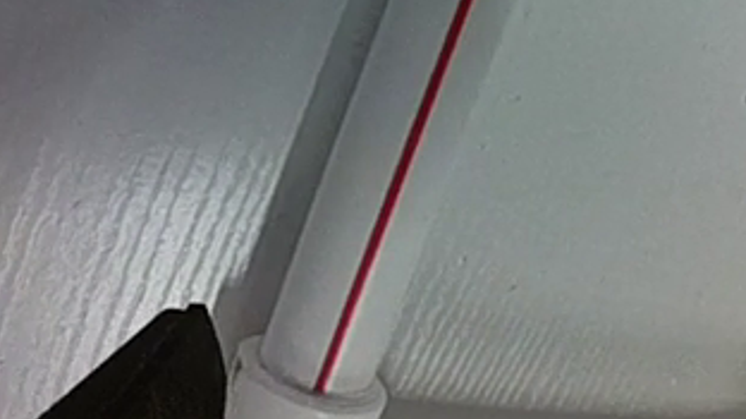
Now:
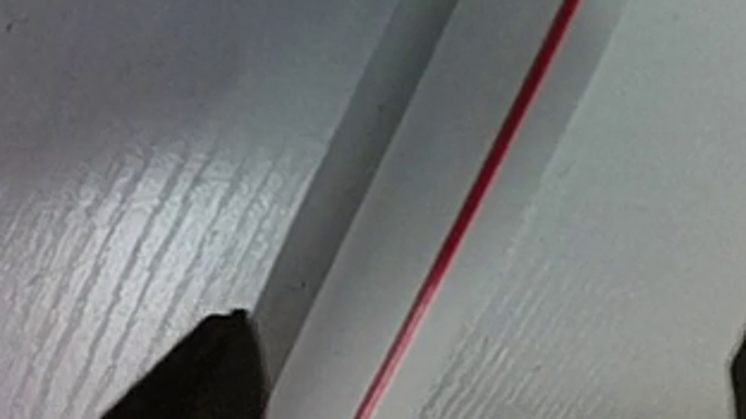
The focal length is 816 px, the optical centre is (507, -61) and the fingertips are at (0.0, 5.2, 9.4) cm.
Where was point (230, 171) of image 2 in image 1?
[237, 104]
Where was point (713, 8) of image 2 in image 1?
out of view
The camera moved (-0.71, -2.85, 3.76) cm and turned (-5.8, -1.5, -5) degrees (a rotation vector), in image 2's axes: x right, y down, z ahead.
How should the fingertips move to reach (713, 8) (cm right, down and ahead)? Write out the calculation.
In image 1: out of view, so can't triangulate
Estimated depth: about 17.3 cm
Right of the camera = (x - centre x) * depth / focal length = (713 - 507) * 17.3 / 816 = 4.4 cm
Down from the camera = (y - centre y) * depth / focal length = (8 - (-61)) * 17.3 / 816 = 1.5 cm
Offset = (right, down, depth) - fingertips = (4.4, 1.5, 17.3) - (0.0, 5.2, 9.4) = (4.4, -3.7, 7.9) cm
Would closing now pinch that exact spot? no
